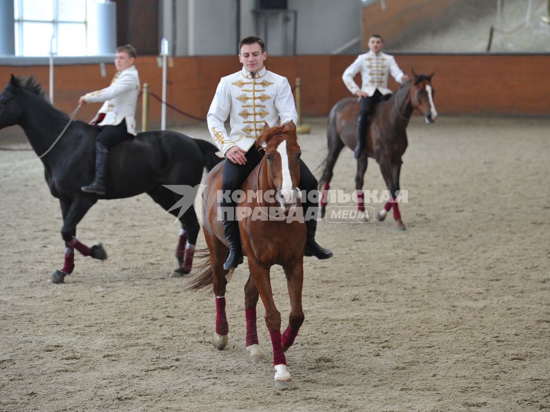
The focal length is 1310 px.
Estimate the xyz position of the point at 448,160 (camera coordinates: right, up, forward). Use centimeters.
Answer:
(322, 85, 2435)

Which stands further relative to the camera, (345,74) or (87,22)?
(87,22)

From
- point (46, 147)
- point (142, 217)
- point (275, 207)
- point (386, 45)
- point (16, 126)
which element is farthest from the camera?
point (386, 45)

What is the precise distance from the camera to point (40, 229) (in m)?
14.5

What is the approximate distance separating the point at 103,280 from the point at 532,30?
2761 cm

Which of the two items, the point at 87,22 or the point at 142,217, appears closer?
the point at 142,217

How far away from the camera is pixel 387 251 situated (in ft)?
43.6

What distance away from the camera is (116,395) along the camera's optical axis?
22.8 feet

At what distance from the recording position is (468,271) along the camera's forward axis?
11.8 metres

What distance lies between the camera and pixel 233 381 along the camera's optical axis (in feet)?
24.3

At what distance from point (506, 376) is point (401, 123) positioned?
26.3 feet

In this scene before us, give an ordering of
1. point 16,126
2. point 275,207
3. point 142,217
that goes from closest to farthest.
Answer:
point 275,207, point 142,217, point 16,126

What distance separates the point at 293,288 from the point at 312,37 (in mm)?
33107

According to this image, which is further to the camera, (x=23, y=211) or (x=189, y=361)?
(x=23, y=211)

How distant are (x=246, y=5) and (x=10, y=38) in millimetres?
13555

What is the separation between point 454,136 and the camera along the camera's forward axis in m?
30.4

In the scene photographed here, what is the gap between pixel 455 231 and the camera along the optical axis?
14.7 metres

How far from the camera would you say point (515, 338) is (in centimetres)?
860

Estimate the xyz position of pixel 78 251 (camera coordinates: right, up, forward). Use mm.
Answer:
(-1781, -417, 11919)

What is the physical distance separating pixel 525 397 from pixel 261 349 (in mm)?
1971

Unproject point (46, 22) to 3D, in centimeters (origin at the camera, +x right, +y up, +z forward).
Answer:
(-461, 372, 2652)

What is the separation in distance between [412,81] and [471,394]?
27.4 feet

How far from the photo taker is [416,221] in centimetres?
1586
